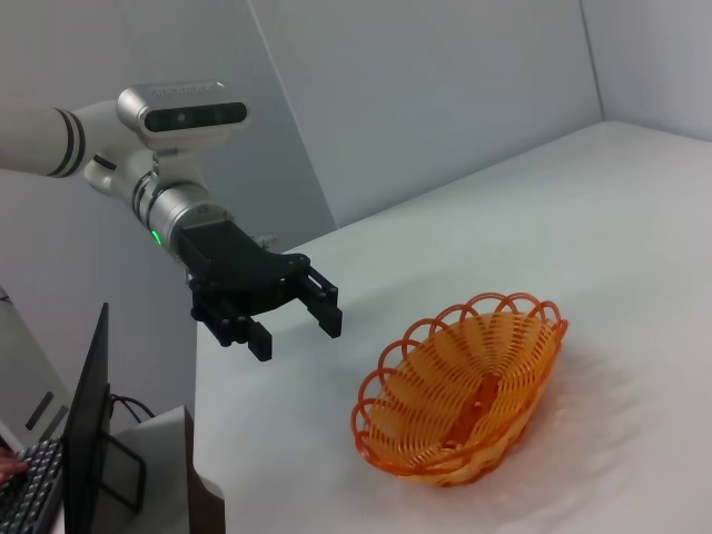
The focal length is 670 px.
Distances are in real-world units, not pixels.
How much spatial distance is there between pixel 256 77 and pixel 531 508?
0.983 meters

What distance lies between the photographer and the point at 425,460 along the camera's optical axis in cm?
43.6

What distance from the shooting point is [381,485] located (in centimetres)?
43.1

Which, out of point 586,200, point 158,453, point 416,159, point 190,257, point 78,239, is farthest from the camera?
point 78,239

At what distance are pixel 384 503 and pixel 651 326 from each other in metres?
0.227

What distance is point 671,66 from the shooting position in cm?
75.2

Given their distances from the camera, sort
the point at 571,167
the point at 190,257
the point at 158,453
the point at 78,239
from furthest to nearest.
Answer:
the point at 78,239, the point at 158,453, the point at 571,167, the point at 190,257

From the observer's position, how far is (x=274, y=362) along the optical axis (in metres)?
0.628

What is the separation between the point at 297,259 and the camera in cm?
52.0

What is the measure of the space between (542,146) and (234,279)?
1.865 ft

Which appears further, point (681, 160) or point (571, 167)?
point (571, 167)

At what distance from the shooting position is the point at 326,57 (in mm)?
837

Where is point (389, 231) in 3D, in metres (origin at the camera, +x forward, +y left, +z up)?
(0.830, -0.033, 0.045)

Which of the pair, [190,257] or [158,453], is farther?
[158,453]

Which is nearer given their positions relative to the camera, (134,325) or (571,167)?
(571,167)

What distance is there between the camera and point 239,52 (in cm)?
117.2

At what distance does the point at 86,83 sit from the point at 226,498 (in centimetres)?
91.4

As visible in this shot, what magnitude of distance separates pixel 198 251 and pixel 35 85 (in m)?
0.823

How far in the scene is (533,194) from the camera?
2.541 feet

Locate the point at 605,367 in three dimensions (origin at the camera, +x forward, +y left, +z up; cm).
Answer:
(45.9, -16.4, -6.7)

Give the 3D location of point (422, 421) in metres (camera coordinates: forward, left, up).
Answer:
(0.475, -0.042, -0.107)

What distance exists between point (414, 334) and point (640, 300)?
182 mm

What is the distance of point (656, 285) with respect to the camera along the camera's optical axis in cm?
52.4
